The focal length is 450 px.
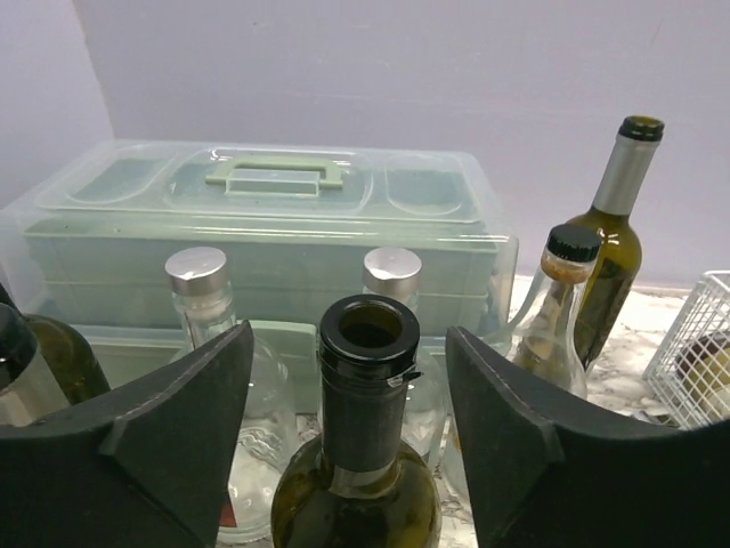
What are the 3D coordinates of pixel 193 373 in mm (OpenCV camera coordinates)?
(-39, 21, 100)

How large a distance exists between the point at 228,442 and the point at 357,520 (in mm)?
69

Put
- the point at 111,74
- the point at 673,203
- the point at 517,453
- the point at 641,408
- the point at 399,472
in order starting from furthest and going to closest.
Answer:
the point at 673,203
the point at 111,74
the point at 641,408
the point at 399,472
the point at 517,453

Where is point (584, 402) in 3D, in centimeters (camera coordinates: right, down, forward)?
(4.2, 2.4, 8.5)

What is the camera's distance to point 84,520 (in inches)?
2.55

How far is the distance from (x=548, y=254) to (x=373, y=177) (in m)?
0.20

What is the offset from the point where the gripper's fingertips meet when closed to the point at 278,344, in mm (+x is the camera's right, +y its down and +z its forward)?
(-66, 33, 213)

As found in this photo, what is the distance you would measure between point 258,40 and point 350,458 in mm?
515

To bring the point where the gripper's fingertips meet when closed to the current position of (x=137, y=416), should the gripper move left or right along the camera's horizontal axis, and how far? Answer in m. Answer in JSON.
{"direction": "left", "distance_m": 0.033}

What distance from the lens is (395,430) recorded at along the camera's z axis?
0.485 feet

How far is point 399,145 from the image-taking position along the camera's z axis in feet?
1.90

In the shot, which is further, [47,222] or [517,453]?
[47,222]

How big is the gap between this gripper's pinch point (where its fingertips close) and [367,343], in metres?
0.01

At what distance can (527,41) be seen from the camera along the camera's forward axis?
0.50 metres

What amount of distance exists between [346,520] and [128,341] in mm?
287

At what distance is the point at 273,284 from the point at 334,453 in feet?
0.73

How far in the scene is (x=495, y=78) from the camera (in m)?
0.52

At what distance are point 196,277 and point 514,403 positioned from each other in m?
0.20

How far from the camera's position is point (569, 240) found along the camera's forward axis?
251mm

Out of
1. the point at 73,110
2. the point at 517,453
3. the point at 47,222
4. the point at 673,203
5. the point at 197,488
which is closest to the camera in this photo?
the point at 517,453

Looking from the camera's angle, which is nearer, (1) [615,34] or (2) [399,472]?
(2) [399,472]

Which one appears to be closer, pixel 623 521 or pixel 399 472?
pixel 623 521

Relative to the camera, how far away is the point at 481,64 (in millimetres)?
515

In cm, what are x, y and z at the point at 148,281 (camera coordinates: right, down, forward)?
(-17.8, 0.1, 36.1)

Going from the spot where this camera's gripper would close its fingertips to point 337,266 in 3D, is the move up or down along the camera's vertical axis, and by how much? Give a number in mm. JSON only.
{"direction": "up", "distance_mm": 29}

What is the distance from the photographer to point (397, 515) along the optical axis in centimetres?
16.7

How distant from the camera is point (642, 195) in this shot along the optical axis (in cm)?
59.1
